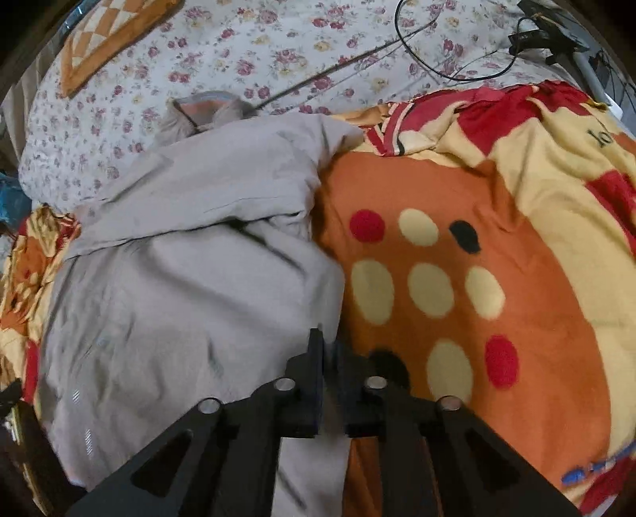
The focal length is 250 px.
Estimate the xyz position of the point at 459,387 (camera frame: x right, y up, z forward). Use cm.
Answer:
(7.9, -6.7, 11.4)

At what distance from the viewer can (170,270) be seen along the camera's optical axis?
0.545 ft

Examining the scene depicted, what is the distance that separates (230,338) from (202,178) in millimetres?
145

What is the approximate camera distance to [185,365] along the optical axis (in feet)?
0.427

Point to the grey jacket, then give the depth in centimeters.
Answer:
[190, 302], 14.9 centimeters

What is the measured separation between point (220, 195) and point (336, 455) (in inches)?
7.22

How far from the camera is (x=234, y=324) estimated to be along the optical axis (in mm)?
135

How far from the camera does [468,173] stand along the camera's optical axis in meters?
0.205

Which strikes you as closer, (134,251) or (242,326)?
(242,326)

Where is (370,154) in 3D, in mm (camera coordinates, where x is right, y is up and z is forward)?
(51, 127, 240)

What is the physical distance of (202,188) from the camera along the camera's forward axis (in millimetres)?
180

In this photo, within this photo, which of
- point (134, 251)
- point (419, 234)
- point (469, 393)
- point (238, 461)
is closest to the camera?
point (238, 461)

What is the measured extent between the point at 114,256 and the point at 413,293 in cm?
29.8

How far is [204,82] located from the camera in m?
0.267

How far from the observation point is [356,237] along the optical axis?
0.564ft

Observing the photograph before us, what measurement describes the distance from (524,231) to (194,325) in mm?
265

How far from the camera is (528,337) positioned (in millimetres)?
117

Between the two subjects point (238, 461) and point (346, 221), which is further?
point (346, 221)
